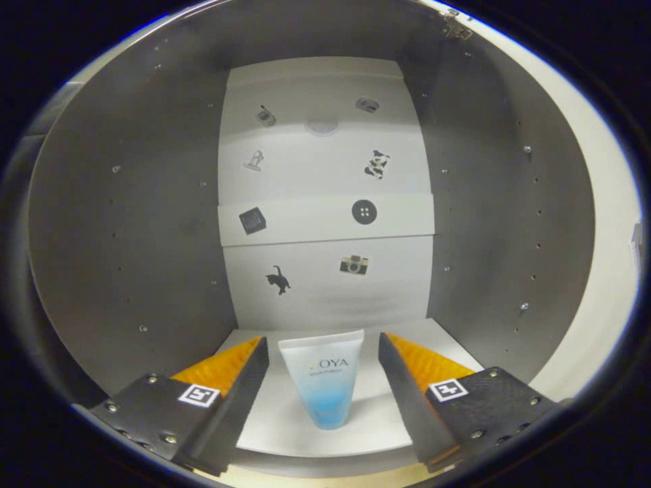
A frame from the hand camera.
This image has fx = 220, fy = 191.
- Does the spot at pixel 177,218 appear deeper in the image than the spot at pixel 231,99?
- no
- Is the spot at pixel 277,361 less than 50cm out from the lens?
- yes
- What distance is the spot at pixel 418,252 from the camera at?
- about 34.0cm
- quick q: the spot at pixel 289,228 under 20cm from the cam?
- no
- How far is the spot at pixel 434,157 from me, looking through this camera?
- about 29.6cm
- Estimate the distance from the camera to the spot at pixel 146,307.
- about 15.8cm
